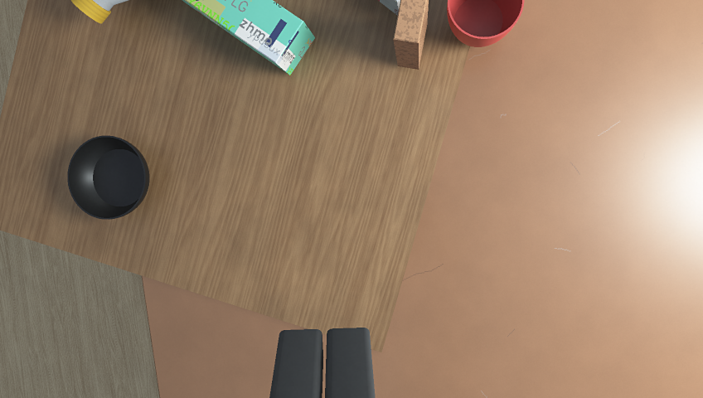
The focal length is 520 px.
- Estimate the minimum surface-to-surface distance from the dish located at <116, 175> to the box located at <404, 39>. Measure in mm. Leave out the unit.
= 241
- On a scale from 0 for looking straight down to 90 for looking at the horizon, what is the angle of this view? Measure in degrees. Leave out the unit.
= 7
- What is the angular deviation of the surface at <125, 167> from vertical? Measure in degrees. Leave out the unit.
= 90
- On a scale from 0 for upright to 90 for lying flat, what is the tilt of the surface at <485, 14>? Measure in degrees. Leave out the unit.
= 90
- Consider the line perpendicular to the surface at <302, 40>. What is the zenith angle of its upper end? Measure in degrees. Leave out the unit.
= 90
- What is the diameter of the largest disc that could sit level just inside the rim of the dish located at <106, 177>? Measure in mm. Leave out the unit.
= 73
